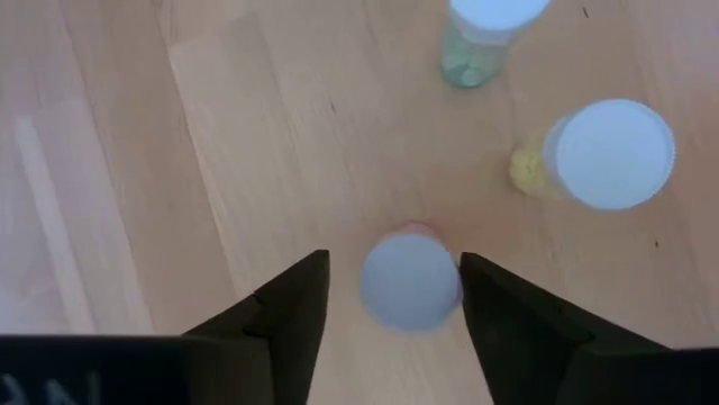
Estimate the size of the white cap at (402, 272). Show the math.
True span ≈ 2.7 cm
Opposite edges: (379, 241), (440, 324)
Span in the image = √((440 − 379)² + (324 − 241)²) = 103 px
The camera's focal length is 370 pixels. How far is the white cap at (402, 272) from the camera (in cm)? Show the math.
Depth = focal length × true span ÷ span in the image = 370 × 2.7 ÷ 103 = 9.7 cm
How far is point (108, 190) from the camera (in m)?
0.180
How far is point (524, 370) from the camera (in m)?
0.070
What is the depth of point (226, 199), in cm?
17.0
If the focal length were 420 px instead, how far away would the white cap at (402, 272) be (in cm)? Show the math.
Depth = focal length × true span ÷ span in the image = 420 × 2.7 ÷ 103 = 11.0 cm
